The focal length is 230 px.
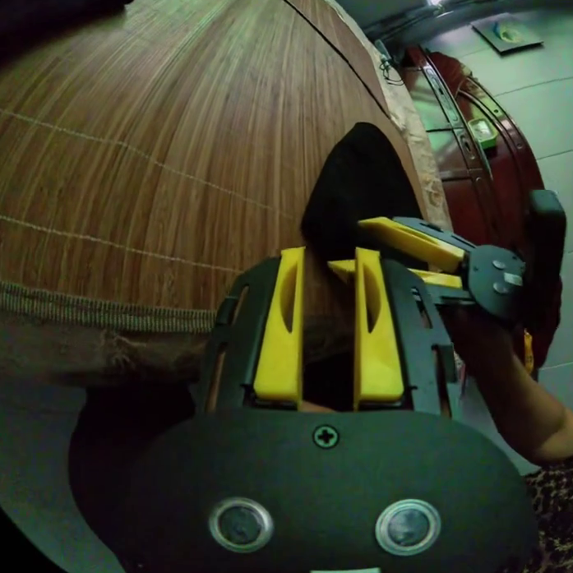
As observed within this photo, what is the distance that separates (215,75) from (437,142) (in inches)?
51.08

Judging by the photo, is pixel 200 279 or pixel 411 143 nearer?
pixel 200 279

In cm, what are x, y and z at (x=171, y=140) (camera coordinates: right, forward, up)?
(-9.9, 15.5, 11.3)

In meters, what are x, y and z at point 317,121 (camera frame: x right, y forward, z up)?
(0.044, 0.322, 0.274)

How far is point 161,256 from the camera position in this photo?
149 millimetres

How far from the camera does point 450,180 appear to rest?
35.14 inches

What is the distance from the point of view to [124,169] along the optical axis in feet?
0.42

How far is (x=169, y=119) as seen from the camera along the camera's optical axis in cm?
15.3

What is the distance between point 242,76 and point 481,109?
65.14 inches

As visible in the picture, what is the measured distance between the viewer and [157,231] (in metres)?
0.15

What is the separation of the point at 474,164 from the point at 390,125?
576 mm

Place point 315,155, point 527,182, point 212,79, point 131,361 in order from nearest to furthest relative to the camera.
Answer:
point 131,361 → point 212,79 → point 315,155 → point 527,182

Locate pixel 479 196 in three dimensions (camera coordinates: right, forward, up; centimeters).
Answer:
(94.0, 81.8, 42.2)

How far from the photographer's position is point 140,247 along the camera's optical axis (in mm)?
138

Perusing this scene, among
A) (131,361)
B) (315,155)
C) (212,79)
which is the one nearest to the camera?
(131,361)

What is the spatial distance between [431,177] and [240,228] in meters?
1.08

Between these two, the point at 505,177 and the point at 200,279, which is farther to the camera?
the point at 505,177

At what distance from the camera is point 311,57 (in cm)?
35.3

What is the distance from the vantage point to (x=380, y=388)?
0.207 ft

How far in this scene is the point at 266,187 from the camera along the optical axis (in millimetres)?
226

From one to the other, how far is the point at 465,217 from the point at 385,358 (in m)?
1.18

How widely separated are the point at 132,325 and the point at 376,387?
139 millimetres

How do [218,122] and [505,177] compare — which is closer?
[218,122]
